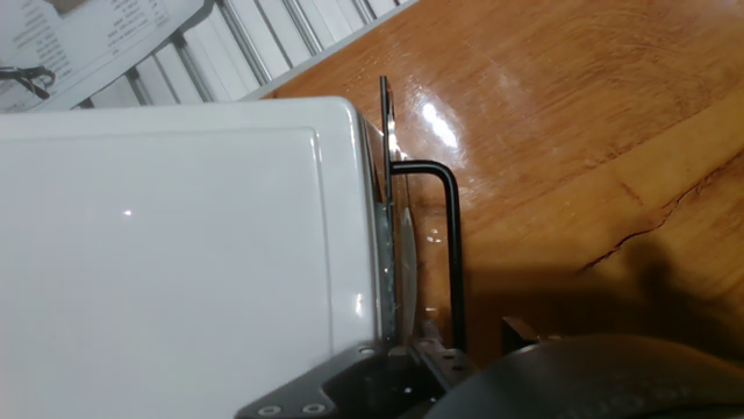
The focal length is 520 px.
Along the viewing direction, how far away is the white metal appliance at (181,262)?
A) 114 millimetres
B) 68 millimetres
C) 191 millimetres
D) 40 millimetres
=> C)
